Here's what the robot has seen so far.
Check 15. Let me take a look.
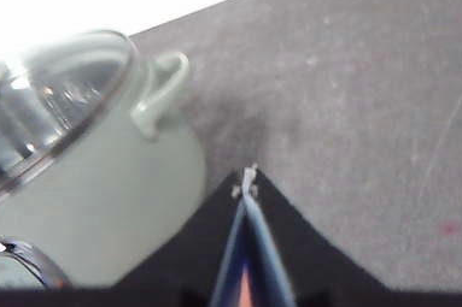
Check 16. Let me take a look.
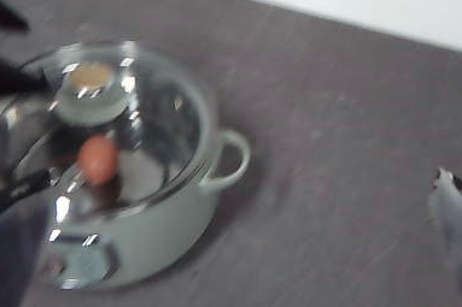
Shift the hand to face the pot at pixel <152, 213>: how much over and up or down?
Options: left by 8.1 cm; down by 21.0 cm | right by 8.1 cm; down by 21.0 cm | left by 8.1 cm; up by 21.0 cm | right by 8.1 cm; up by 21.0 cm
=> left by 8.1 cm; down by 21.0 cm
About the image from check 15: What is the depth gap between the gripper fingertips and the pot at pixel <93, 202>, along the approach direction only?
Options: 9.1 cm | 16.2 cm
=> 16.2 cm
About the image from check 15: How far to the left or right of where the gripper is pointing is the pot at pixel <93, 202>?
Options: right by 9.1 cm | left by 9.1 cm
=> left by 9.1 cm
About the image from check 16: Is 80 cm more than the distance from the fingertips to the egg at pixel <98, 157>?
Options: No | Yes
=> Yes
